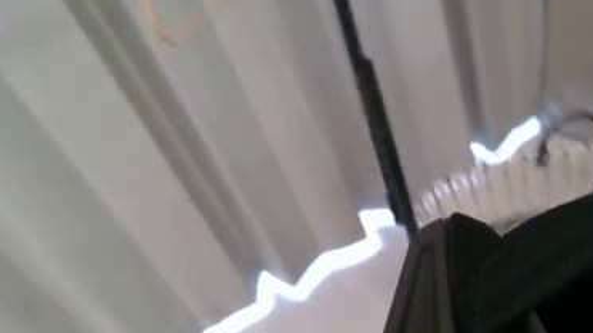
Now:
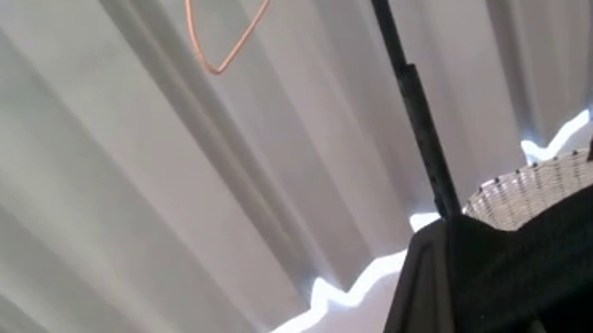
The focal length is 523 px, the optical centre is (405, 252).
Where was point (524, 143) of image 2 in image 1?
[474, 146]
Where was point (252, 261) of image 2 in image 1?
[198, 253]
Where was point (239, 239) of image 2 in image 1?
[185, 229]
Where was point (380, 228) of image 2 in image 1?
[330, 222]
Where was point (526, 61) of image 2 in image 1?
[480, 67]
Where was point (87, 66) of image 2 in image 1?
[27, 40]
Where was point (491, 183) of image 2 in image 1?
[442, 182]
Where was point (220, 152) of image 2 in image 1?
[168, 139]
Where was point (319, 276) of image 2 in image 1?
[265, 268]
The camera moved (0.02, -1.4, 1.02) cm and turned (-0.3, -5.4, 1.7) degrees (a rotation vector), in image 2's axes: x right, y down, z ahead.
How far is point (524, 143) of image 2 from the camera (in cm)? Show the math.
Match in image 1: (474, 146)
Lens distortion: small
Without the rotation = (474, 146) rotated by (0.3, 5.4, -1.7) degrees = (522, 139)
Shift in y = 139 − 143 = -4 px, too small to triangulate
Estimated depth ≈ 165.3 cm
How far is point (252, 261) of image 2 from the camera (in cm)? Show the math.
Match in image 1: (198, 253)
Lens distortion: small
Without the rotation = (198, 253) rotated by (0.3, 5.4, -1.7) degrees = (253, 256)
Shift in y = 256 − 261 = -5 px, too small to triangulate
Estimated depth ≈ 129.2 cm
